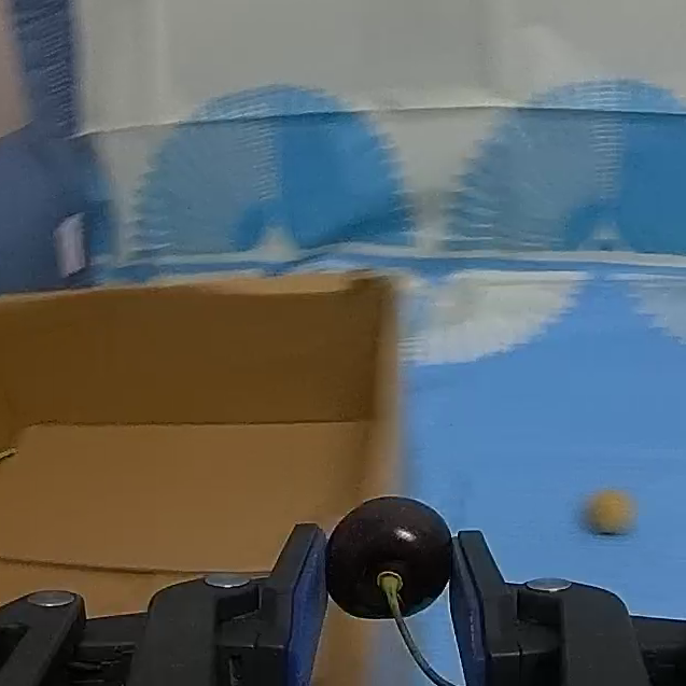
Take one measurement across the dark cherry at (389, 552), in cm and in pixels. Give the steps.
Real span ≈ 2.1 cm
Endpoints: (389, 497), (389, 617)
Span in the image = 617 - 497 = 120 px
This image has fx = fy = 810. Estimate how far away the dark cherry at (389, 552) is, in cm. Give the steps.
Depth = focal length * real span / span in the image = 810 * 2.1 / 120 = 14.2 cm
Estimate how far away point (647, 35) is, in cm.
60.8
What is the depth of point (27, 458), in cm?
49.9
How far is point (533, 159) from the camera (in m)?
0.661
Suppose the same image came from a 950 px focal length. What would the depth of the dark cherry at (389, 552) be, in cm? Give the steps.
Depth = focal length * real span / span in the image = 950 * 2.1 / 120 = 16.6 cm
